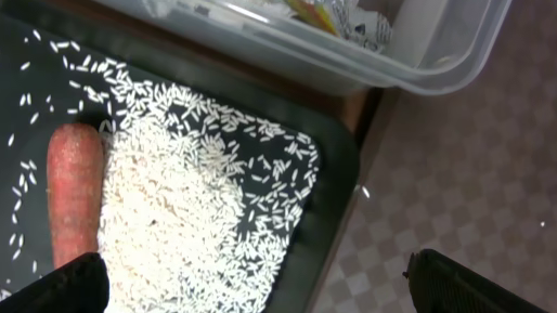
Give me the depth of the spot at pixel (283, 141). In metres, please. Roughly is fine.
0.21 metres
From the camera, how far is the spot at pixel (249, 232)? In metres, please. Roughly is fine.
0.21 metres
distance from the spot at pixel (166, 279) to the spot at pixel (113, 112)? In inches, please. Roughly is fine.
4 inches
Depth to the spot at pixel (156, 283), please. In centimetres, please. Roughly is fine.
20 centimetres
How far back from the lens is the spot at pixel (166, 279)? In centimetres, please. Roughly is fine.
20 centimetres
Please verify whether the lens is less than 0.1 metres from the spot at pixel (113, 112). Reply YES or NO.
NO
